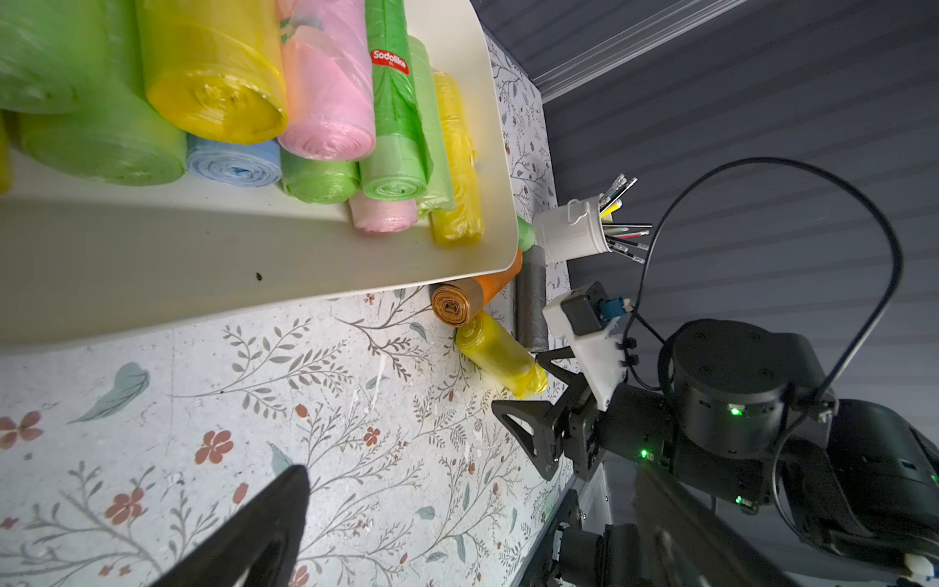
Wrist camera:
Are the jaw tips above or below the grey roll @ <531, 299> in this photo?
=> below
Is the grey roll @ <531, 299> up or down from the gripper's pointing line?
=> down
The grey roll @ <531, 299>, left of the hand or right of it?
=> right
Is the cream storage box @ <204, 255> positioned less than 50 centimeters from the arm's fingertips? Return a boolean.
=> true
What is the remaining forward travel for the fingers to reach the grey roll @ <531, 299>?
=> 0.349 meters
